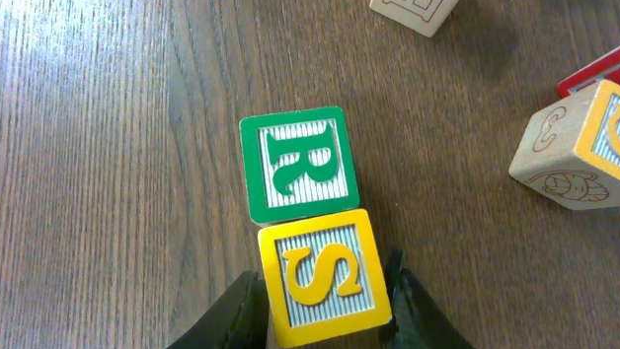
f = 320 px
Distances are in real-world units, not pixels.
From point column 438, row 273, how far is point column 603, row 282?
6.4 centimeters
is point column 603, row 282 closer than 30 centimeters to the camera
Yes
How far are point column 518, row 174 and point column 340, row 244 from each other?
8.4 centimeters
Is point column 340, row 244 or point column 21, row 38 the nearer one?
Point column 340, row 244
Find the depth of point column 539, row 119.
12.4 centimeters
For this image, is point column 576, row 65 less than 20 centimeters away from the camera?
Yes
